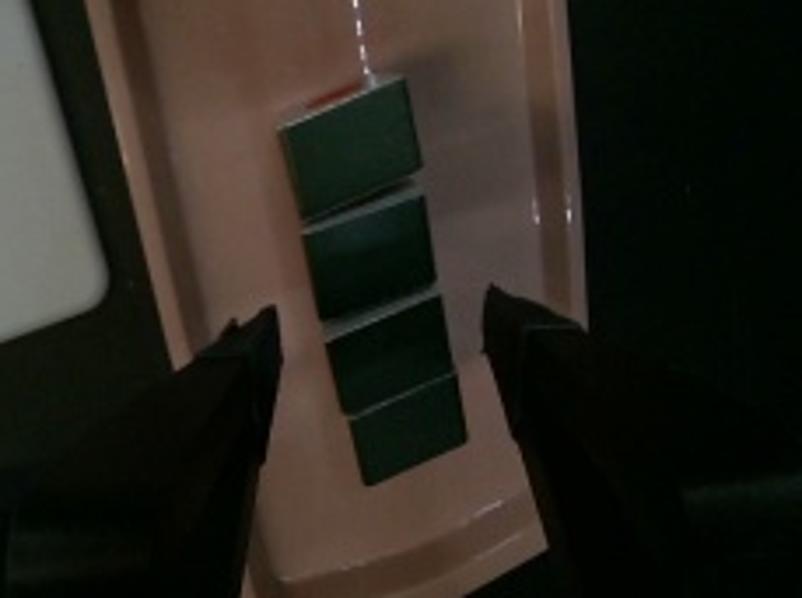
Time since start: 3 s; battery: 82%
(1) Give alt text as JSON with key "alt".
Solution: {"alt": "Four dark green pieces lined up in a pink tray, between black gripper fingers"}
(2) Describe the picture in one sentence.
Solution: A dim view between two black gripper fingers shows a row of dark green block-like pieces lying in a pinkish tray.
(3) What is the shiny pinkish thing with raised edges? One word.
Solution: Tray
(4) Say how far the pink tray at <187, 166> is from the object at <372, 288>.
Solution: 7.1 centimeters
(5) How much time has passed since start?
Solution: 3 s
